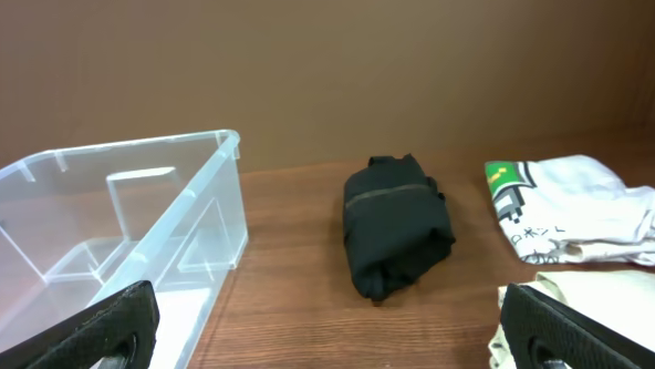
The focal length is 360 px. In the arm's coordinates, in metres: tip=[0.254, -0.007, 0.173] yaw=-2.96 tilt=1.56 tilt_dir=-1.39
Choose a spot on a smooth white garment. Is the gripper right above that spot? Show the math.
Smooth white garment: pixel (641, 304)
Where the gripper would land: below the picture
Offset right in the picture ≈ 0.177 m
Offset up in the picture ≈ 0.096 m
Picture right, in the arm's axes = (cos(yaw), sin(yaw)) = (cos(-2.96), sin(-2.96)) = (-0.984, -0.181)
Picture up, in the arm's axes = (-sin(yaw), cos(yaw)) = (0.181, -0.984)
Move = offset right * picture right + offset up * picture up = 0.177 * (-0.984, -0.181) + 0.096 * (0.181, -0.984) = (-0.157, -0.127) m
New position = tip + move = (0.254, -0.007) + (-0.157, -0.127) = (0.097, -0.134) m
Distance to move = sqrt((-0.157)^2 + (-0.127)^2) = 0.202 m
Lined up (within 0.02 m)? 0.202 >= 0.02, so no
